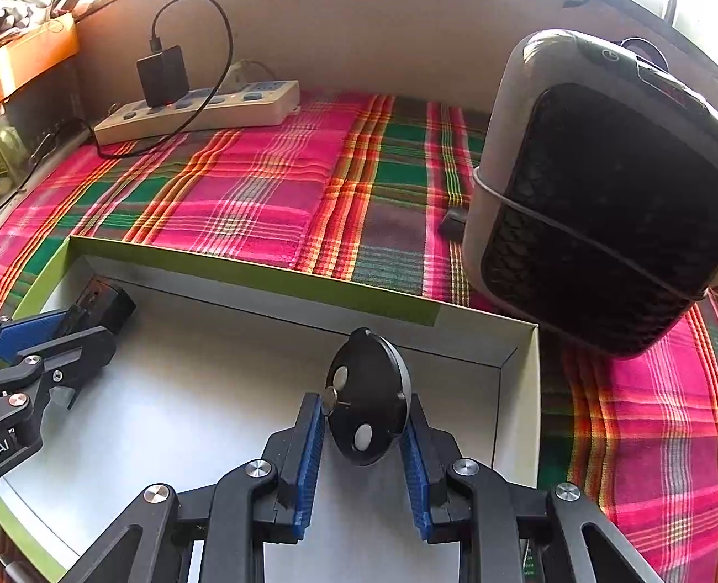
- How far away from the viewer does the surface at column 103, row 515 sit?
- around 0.088 m
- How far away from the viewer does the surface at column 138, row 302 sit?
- around 0.153 m
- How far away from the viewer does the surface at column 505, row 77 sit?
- around 0.100 m
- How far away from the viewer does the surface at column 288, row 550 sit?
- around 0.092 m
